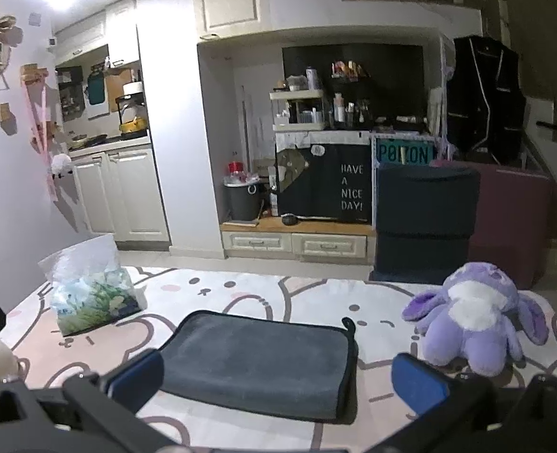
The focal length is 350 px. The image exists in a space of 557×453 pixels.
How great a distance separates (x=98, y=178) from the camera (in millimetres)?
2628

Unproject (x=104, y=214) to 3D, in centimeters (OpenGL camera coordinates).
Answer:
(-147.0, 13.5, -276.4)

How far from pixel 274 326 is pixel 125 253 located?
2545mm

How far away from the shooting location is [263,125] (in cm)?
261.7

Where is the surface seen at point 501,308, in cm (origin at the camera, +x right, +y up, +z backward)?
(35.9, -12.1, -47.8)

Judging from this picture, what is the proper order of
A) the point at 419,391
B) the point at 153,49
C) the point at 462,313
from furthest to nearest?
the point at 153,49 → the point at 462,313 → the point at 419,391

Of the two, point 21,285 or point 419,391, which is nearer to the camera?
point 419,391

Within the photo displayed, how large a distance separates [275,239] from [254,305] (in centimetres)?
176.0

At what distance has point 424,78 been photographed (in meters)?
2.146

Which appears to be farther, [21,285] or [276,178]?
[276,178]

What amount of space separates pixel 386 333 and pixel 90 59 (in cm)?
327.5

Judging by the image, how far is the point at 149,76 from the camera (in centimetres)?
217.5

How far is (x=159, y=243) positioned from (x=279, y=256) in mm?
1008

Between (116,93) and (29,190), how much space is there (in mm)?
2111

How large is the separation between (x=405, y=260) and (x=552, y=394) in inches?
52.09

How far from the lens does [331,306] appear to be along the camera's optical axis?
25.10 inches

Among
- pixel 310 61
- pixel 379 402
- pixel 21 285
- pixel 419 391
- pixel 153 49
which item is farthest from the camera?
pixel 310 61

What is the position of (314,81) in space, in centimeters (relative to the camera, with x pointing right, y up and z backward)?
(22.5, 91.6, -209.5)

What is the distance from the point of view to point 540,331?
1.510 feet

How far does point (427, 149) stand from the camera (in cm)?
194.2

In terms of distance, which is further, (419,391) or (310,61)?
(310,61)

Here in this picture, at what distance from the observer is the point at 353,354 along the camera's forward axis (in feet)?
1.665

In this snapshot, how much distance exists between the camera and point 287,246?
7.911 ft
